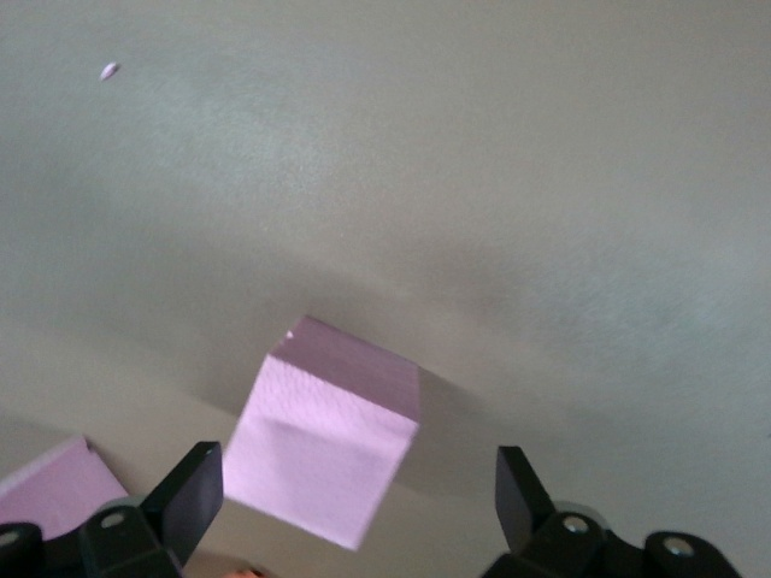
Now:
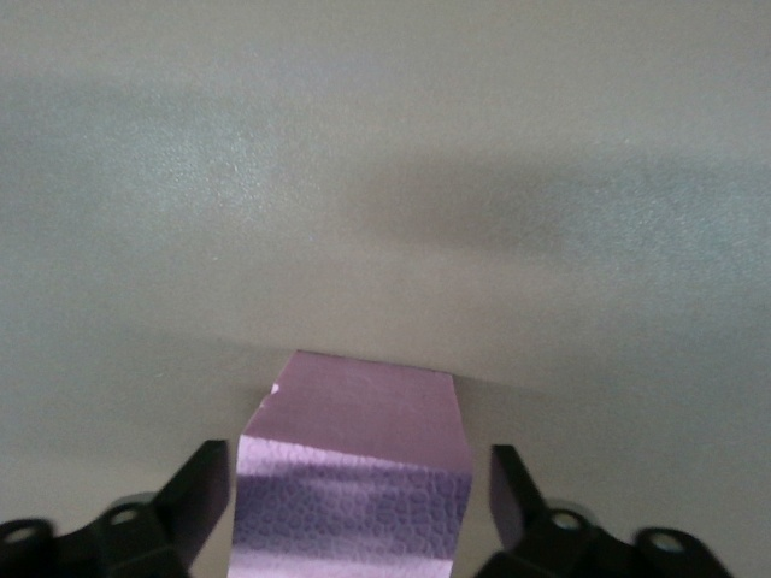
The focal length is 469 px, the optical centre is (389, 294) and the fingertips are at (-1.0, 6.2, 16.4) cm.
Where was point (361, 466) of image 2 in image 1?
[344, 398]
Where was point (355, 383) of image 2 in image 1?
[346, 348]
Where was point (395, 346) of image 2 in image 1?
[381, 332]
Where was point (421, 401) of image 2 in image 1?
[391, 373]
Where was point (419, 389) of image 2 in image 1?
[391, 366]
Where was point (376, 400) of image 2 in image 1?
[360, 363]
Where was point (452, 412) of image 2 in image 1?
[412, 386]
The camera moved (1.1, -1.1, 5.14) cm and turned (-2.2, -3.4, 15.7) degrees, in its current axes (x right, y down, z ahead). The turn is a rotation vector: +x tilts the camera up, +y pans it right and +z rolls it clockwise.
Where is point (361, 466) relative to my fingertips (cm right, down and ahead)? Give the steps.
Match in image 1: (344, 398)
Lens distortion: small
Without the rotation = (344, 398) rotated by (2.2, 3.4, -15.7) degrees = (399, 384)
Disparity in y = 384 - 466 = -82 px
Pixels from centre = 384 - 294 = 90 px
Depth = (focal length * move down - pixels from centre * move ahead) / disparity = (469 * (-1.1) - 90 * 5.14) / (-82) = (-515.9 - 462.6) / (-82) = -978.5 / (-82) = 11.9 cm
Right of the camera = (x - centre x) * depth / focal length = (361 - 389) * 11.9 / 469 = -0.7 cm
Down from the camera = (y - centre y) * depth / focal length = (466 - 294) * 11.9 / 469 = 4.4 cm
From the fingertips = (right, down, depth) - fingertips = (-0.7, 4.4, 11.9) - (-1.0, 6.2, 16.4) = (0.3, -1.8, -4.5) cm
Between the fingers? no
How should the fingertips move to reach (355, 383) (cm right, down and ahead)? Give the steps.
Match in image 1: (346, 348)
Lens distortion: small
Without the rotation = (346, 348) rotated by (2.2, 3.4, -15.7) degrees = (387, 336)
Disparity in y = 336 - 383 = -47 px
Pixels from centre = 336 - 294 = 42 px
Depth = (focal length * move down - pixels from centre * move ahead) / disparity = (469 * (-1.1) - 42 * 5.14) / (-47) = (-515.9 - 215.88) / (-47) = -731.78 / (-47) = 15.6 cm
Right of the camera = (x - centre x) * depth / focal length = (355 - 389) * 15.6 / 469 = -1.1 cm
Down from the camera = (y - centre y) * depth / focal length = (383 - 294) * 15.6 / 469 = 3.0 cm
From the fingertips = (right, down, depth) - fingertips = (-1.1, 3.0, 15.6) - (-1.0, 6.2, 16.4) = (-0.1, -3.2, -0.8) cm
Between the fingers? no
